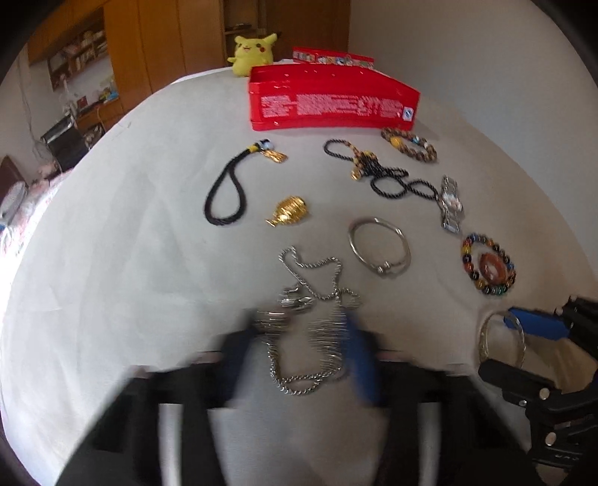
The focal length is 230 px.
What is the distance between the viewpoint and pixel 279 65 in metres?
0.344

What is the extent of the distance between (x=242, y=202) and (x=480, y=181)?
0.292 metres

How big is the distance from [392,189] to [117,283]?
0.798ft

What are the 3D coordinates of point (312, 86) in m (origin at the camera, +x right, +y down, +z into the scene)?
(0.017, -0.203, 0.223)

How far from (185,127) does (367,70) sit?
0.380 m

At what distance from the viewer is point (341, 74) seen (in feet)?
1.232

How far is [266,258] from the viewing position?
14.5 cm

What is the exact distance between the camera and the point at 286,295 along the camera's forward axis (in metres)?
0.129

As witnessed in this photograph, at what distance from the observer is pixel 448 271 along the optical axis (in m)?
0.139

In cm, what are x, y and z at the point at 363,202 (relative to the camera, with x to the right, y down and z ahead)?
(5.4, -4.3, 18.0)

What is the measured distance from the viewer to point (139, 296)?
0.125 m

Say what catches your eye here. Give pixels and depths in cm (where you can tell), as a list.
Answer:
- bed (112, 262): 14.0 cm
- red tin (333, 99): 24.0 cm
- tangled silver chain necklace (310, 299)

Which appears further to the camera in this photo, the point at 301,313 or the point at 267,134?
the point at 267,134

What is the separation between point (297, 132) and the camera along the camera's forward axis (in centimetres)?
25.8

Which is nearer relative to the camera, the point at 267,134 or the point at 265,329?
the point at 265,329

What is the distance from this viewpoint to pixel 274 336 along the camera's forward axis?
0.115 metres

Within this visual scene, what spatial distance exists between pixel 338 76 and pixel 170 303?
51.4cm

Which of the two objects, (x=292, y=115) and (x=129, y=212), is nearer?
(x=129, y=212)
